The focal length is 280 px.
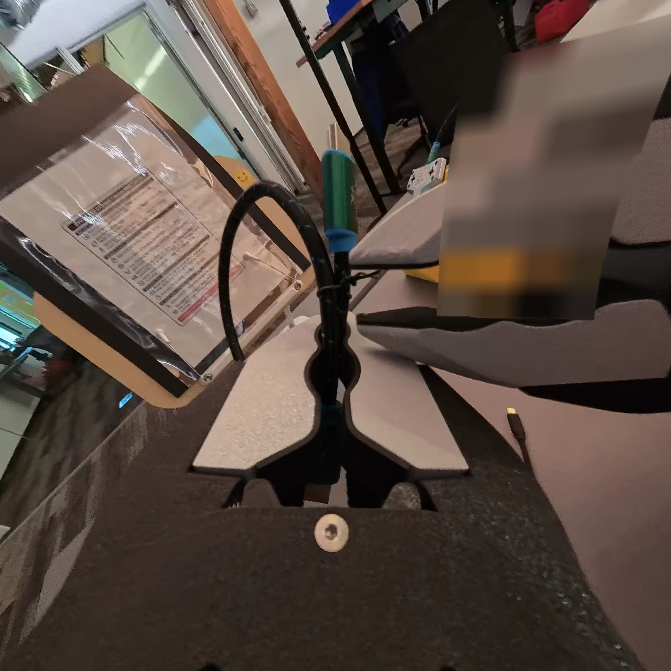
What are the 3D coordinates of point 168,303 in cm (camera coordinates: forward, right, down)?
(39.4, -23.4, -4.5)

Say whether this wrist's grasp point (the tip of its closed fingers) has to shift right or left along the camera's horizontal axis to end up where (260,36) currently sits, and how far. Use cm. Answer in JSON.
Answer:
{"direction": "left", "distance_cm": 103.9}

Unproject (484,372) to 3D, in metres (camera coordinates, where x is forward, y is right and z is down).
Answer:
(0.087, 0.046, 0.011)

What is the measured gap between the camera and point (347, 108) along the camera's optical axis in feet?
15.206

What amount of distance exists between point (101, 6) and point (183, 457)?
4.508 m

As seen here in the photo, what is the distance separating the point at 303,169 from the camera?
286.8 centimetres

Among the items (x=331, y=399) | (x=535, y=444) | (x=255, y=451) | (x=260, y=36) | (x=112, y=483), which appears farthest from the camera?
(x=260, y=36)

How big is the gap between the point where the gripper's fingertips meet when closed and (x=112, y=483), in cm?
263.2

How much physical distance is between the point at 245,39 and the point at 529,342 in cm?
329.5

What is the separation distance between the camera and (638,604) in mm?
190

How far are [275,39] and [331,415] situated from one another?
5805mm

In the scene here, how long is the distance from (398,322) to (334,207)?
4.5 cm

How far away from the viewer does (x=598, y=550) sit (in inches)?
8.40

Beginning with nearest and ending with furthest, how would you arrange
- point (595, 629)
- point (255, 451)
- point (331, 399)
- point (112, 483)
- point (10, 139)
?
point (595, 629)
point (255, 451)
point (331, 399)
point (10, 139)
point (112, 483)

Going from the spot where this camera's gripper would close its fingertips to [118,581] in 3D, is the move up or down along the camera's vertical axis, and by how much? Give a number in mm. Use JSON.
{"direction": "down", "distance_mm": 47}

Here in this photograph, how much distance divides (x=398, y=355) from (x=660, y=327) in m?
0.071

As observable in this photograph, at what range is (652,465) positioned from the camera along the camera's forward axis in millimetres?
228

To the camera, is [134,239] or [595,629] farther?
[134,239]

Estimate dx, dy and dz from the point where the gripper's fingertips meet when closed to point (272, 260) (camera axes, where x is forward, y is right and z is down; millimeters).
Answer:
(301, -99, -110)

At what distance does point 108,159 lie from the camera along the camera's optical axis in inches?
14.09

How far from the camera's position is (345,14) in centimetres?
169.0

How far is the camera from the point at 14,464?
10.859 ft

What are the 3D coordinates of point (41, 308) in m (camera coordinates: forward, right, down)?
(0.346, -0.361, -0.033)

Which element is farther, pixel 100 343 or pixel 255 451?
pixel 100 343

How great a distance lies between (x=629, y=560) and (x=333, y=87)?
5.872 meters

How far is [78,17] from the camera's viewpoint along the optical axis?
252.9 cm
